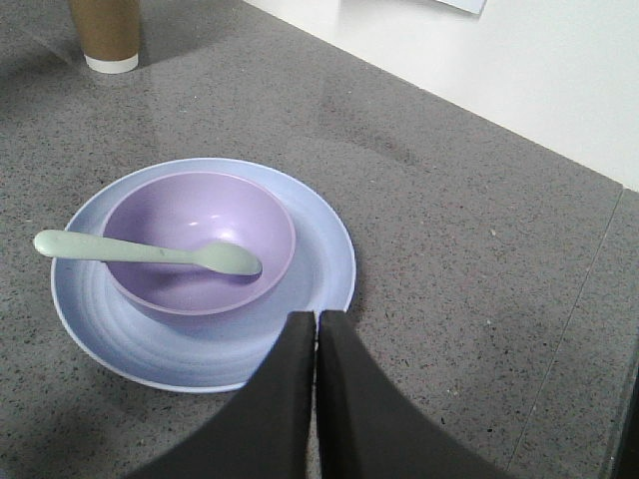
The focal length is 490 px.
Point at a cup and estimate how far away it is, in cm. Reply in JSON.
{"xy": [107, 24], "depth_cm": 51.7}
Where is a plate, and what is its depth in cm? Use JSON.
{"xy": [212, 356], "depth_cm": 33.6}
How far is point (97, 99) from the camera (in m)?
0.53
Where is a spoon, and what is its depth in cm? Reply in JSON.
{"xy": [221, 256], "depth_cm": 36.7}
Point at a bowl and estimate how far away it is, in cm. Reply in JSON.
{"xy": [190, 210], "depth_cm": 40.5}
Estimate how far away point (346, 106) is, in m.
0.59
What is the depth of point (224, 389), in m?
0.30
